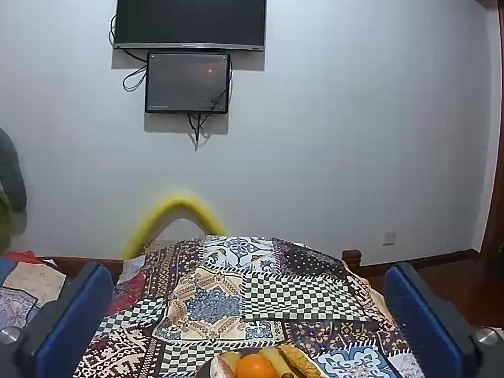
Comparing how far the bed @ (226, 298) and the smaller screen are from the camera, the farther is the smaller screen.
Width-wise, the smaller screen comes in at 40 centimeters.
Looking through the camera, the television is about 140 centimeters away.
